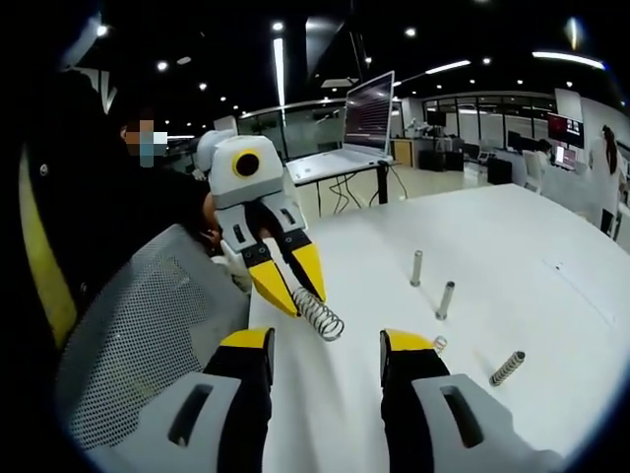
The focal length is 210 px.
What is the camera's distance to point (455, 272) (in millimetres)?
304

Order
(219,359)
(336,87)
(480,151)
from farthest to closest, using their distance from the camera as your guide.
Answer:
(336,87) > (480,151) > (219,359)

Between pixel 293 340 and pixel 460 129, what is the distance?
6.477 meters

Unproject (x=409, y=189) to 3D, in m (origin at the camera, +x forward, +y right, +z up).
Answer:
(3.126, 1.408, 0.838)

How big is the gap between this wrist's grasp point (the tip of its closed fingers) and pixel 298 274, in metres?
0.059

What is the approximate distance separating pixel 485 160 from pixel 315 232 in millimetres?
5255

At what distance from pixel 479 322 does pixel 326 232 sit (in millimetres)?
390

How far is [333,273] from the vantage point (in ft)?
1.191

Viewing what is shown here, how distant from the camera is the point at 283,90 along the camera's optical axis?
416.2cm

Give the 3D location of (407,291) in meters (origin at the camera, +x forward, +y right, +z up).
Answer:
(0.294, 0.127, -0.076)

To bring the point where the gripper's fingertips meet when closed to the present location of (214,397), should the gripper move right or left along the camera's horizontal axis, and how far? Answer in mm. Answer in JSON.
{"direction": "left", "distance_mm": 41}

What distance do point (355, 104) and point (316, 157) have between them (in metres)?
0.243

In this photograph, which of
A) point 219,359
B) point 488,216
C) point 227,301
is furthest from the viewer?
point 488,216

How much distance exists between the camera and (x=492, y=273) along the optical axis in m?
0.276

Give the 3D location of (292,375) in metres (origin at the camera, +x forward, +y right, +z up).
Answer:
(0.201, -0.035, -0.154)

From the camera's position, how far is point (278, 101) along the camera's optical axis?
4.747 metres

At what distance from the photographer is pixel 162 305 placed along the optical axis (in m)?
0.181

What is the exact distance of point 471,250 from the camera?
1.130ft

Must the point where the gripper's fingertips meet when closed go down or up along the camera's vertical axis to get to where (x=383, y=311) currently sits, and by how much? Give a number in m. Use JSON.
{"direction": "down", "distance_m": 0.035}

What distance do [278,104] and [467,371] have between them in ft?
20.723

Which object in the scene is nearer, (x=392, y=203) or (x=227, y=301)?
(x=227, y=301)

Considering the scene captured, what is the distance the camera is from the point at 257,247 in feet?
0.549

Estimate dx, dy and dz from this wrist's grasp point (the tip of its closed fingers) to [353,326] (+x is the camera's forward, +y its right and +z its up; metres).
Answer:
(0.129, 0.036, -0.050)

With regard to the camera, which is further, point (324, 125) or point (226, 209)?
point (324, 125)

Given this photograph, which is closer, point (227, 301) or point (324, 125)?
point (227, 301)

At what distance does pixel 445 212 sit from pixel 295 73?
16.028 feet

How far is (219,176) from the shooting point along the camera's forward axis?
0.168 m
